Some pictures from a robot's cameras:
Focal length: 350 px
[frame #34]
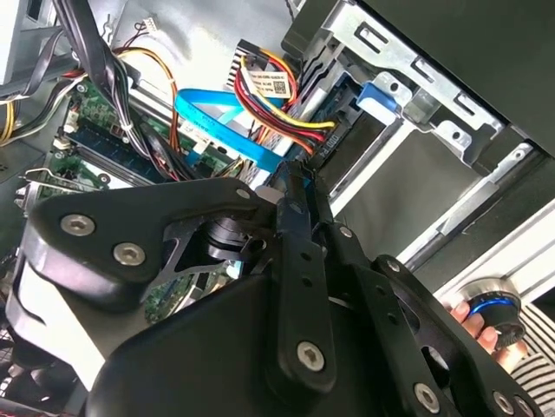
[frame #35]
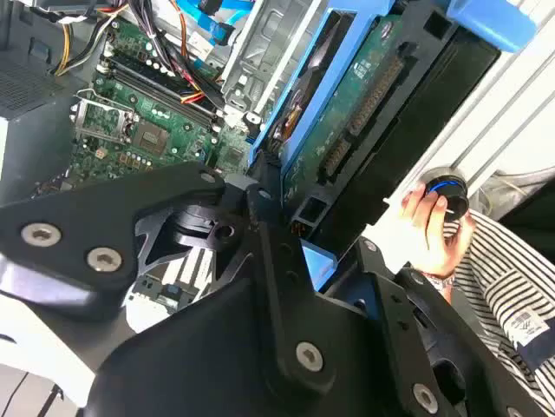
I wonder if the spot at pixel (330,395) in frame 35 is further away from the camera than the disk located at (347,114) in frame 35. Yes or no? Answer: no
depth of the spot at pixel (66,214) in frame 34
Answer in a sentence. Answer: The spot at pixel (66,214) in frame 34 sits about 0.070 m away.
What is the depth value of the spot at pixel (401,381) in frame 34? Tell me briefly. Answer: 0.066 m, roughly.
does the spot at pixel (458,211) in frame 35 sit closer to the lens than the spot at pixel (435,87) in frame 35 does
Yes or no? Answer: no
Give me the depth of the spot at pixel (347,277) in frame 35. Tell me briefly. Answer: Close to 0.112 m.
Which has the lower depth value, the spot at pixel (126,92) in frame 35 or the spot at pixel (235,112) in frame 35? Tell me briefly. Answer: Closer: the spot at pixel (235,112) in frame 35
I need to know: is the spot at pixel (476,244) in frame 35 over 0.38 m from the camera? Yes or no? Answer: yes
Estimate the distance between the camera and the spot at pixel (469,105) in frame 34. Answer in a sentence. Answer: The depth is 0.130 m.
